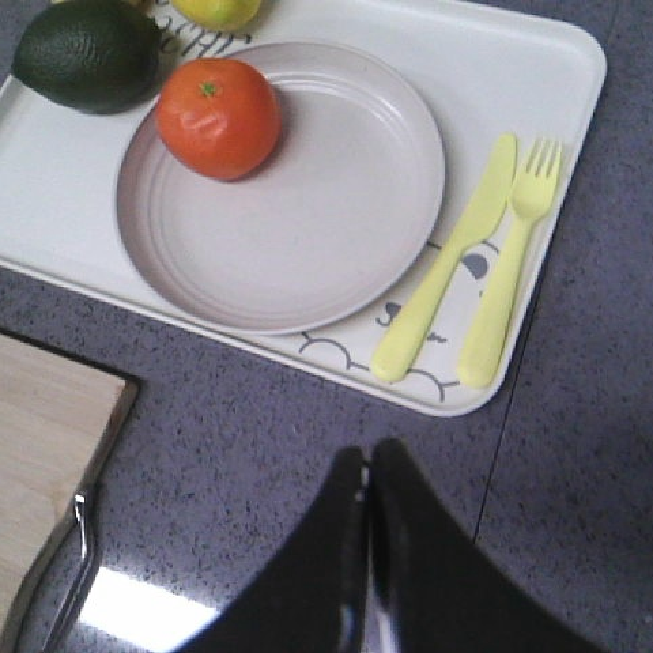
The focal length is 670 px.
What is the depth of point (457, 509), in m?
0.351
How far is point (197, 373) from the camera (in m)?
0.390
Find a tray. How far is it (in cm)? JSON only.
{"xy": [25, 200], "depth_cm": 43.8}
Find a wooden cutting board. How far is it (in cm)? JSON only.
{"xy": [29, 418], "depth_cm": 37.5}
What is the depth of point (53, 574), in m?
0.362
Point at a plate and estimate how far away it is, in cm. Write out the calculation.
Pixel: (279, 250)
Endpoints: (149, 285), (419, 96)
Apparent span = √((419 − 149)² + (285 − 96)²) = 330 px
Physical span ≈ 20.1 cm
Depth = focal length × physical span ÷ apparent span = 670 × 20.1 ÷ 330 = 40.8 cm
